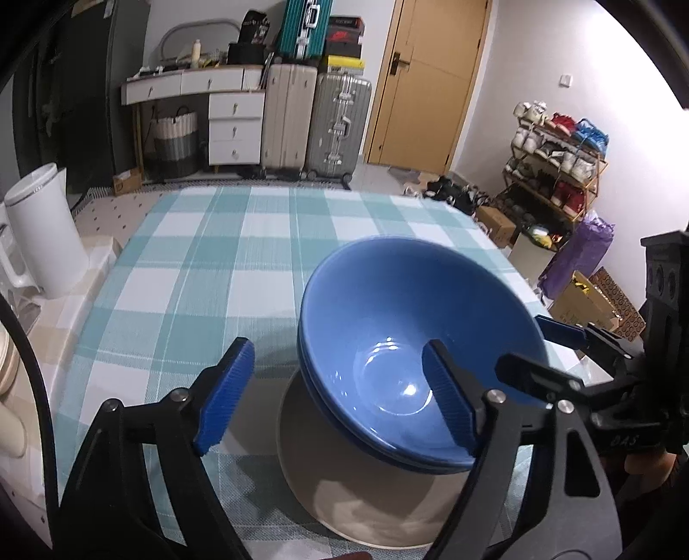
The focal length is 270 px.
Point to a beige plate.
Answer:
(353, 496)

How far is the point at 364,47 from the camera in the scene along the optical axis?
1828 millimetres

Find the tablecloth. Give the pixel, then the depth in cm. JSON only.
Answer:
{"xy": [241, 259], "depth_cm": 40.3}

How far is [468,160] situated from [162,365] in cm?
322.0

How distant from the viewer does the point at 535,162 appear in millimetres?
1570

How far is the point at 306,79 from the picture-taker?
1.52 meters

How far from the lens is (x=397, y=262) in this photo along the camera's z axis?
22.8 cm

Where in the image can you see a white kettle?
(43,233)

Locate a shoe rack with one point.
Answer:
[556,160]

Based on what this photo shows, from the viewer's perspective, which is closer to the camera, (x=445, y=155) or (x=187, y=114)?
(x=187, y=114)

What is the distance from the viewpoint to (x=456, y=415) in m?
0.08

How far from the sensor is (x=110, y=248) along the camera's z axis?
490mm

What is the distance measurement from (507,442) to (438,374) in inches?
2.03

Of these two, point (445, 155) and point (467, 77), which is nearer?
point (467, 77)

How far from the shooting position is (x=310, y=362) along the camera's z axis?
12.2 centimetres

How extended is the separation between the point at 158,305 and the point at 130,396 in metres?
0.14

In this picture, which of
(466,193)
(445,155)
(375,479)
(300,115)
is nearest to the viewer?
(375,479)

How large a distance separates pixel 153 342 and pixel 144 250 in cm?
20.5

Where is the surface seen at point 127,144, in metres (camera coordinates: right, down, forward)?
(-1.814, -1.068, 1.545)

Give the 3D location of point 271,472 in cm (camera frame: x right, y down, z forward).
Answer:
(-5.9, 18.7, 18.2)

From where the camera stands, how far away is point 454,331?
0.751 ft
